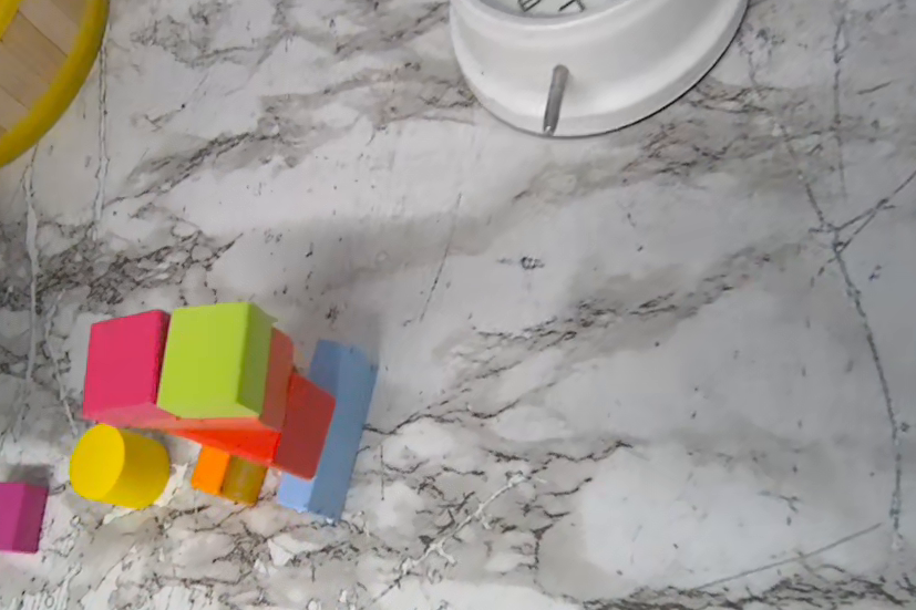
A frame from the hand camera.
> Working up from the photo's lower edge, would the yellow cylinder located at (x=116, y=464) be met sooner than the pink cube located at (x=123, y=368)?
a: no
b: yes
b: yes
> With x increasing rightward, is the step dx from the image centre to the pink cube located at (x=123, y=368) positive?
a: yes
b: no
b: no
